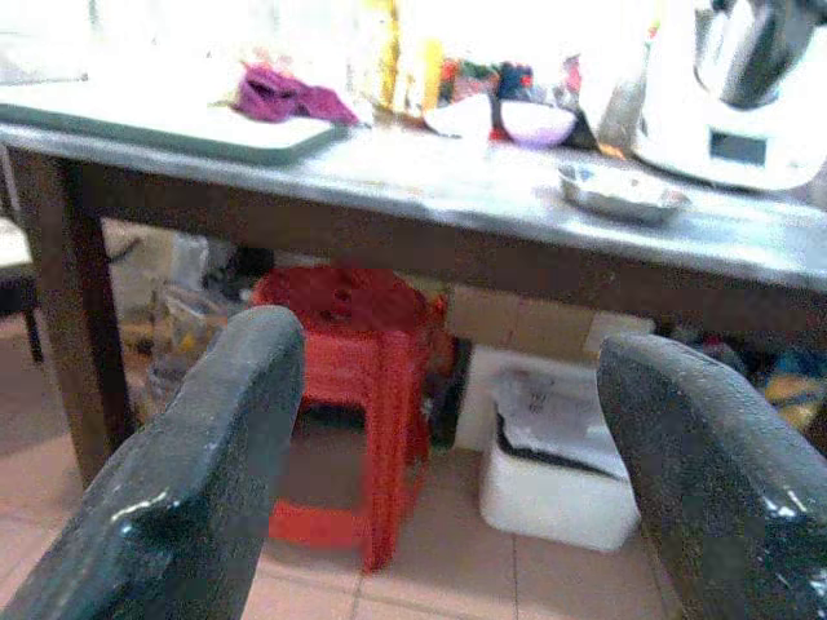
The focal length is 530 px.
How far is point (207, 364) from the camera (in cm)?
7.6
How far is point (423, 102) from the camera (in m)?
0.953
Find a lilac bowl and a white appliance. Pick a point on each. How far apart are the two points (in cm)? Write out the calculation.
Lilac bowl: at (535, 125), depth ~ 94.3 cm
White appliance: at (733, 110), depth ~ 87.6 cm
Gap in the image plane ~ 31.7 cm
Depth gap = 94.3 - 87.6 = 6.7 cm
Total distance = sqrt(gap in the image plane**2 + depth gap**2) = sqrt(31.7**2 + 6.7**2) = 32.4 cm
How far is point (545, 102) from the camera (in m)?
1.074
